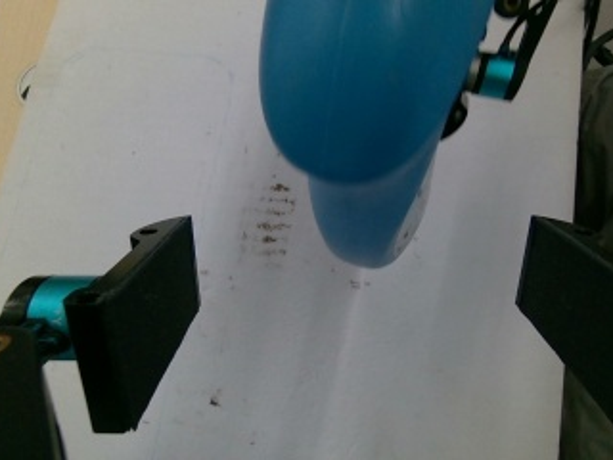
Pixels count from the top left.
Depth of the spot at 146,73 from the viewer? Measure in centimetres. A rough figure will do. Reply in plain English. Measured from the camera, the spot at 146,73 is 40 centimetres away.
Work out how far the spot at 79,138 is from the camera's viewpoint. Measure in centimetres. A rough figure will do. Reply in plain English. The z-distance from the camera to the spot at 79,138 is 39 centimetres.
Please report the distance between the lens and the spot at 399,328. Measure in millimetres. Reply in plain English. The spot at 399,328 has a depth from the camera of 323 millimetres.
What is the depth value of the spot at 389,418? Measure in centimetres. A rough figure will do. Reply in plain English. The range from the camera to the spot at 389,418 is 31 centimetres.
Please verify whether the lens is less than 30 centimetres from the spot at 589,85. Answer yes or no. No.
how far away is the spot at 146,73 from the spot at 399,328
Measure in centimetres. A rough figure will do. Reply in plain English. The straight-line distance between the spot at 399,328 and the spot at 146,73 is 33 centimetres.
